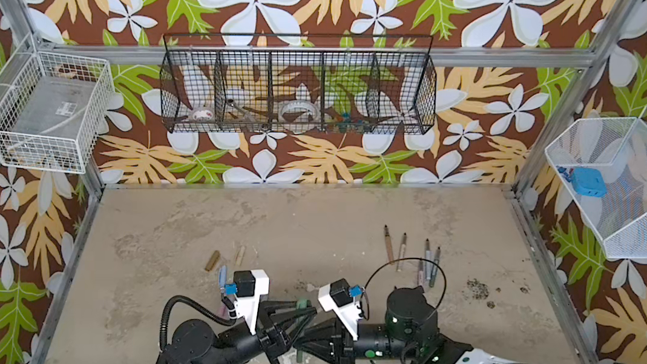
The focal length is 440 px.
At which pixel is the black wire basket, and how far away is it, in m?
(298, 84), 1.001 m
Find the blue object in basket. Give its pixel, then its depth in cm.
(586, 181), 87.1 cm
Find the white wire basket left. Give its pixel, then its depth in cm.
(51, 110), 87.3 cm
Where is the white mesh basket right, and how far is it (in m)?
(636, 184), 0.848 m
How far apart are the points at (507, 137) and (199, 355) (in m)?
0.969
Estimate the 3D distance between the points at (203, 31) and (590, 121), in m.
0.878
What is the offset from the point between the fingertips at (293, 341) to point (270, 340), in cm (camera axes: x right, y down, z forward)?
-3.6, -2.5, -9.2
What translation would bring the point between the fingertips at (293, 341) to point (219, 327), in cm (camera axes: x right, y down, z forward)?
-11.7, -3.3, -4.6
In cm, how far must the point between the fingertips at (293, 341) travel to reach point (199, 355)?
19.9
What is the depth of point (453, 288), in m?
1.025
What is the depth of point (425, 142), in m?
1.155
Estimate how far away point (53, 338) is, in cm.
95.7
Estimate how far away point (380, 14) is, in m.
0.894
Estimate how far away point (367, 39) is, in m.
0.924
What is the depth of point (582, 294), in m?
1.011
